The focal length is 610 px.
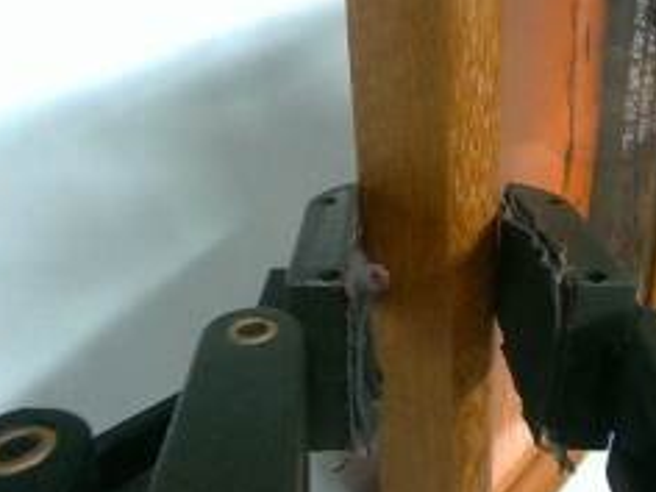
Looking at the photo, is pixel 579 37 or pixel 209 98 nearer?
pixel 579 37

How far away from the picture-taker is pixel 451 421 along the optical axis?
0.315ft

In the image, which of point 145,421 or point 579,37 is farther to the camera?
point 579,37

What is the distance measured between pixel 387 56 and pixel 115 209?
106 millimetres

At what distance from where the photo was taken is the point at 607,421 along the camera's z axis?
3.04 inches

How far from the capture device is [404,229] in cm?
9.0

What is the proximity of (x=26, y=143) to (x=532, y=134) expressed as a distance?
0.13 meters

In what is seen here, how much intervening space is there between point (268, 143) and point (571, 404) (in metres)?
0.14

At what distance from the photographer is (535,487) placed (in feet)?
0.51

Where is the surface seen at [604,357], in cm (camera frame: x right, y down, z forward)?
(3.5, 1.4, 7.4)

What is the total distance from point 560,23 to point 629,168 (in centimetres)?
5.8

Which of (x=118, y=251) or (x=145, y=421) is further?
(x=118, y=251)

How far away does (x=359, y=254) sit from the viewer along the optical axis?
3.52 inches

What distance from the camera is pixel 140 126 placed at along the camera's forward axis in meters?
0.18

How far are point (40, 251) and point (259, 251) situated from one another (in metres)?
0.06

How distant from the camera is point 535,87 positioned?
4.80 inches

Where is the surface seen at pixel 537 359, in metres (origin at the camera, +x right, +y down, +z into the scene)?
(0.029, 0.016, 0.081)

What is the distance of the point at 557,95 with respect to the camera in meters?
0.13

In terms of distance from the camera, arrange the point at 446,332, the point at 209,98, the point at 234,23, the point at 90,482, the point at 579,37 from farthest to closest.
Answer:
the point at 234,23
the point at 209,98
the point at 579,37
the point at 446,332
the point at 90,482

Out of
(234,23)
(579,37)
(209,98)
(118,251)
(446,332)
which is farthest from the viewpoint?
(234,23)

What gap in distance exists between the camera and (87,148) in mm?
171

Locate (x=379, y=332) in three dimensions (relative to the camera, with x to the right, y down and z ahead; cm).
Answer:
(0.9, 1.4, 10.0)
